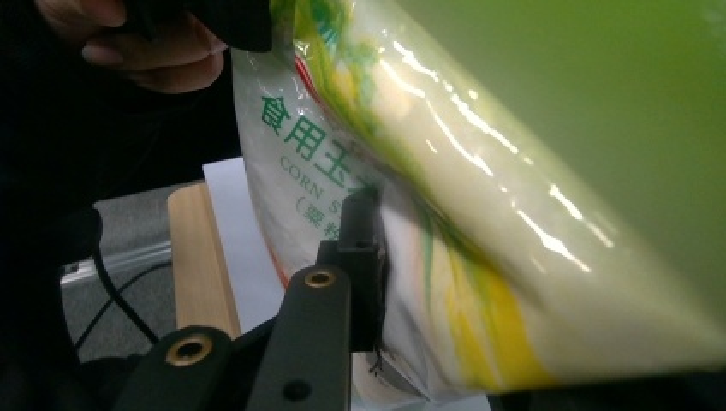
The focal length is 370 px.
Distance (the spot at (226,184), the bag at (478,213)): 521 mm.
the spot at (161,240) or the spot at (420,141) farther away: The spot at (161,240).
